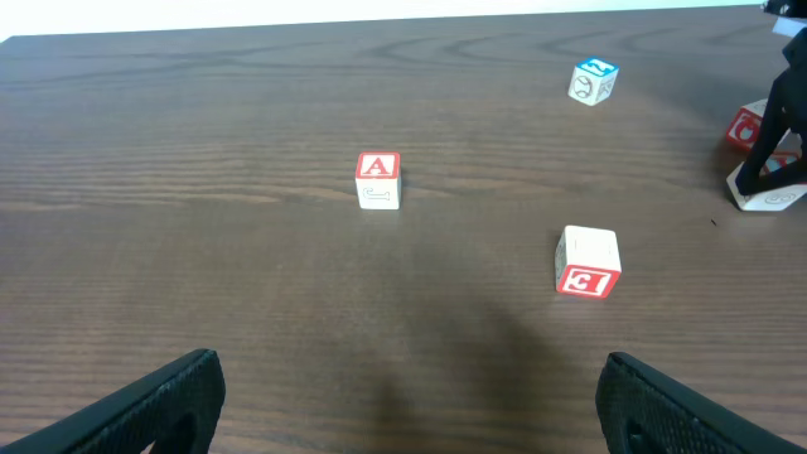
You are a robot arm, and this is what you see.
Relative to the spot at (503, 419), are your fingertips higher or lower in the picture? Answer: In the picture, the fingertips appear higher than the spot at (503, 419).
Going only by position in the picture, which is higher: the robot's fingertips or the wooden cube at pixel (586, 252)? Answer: In the picture, the wooden cube at pixel (586, 252) appears higher than the robot's fingertips.
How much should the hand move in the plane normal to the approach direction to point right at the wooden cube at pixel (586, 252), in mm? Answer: Move 105 mm to the right and 46 mm down.
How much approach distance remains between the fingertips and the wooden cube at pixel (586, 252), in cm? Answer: Approximately 13.7 cm.
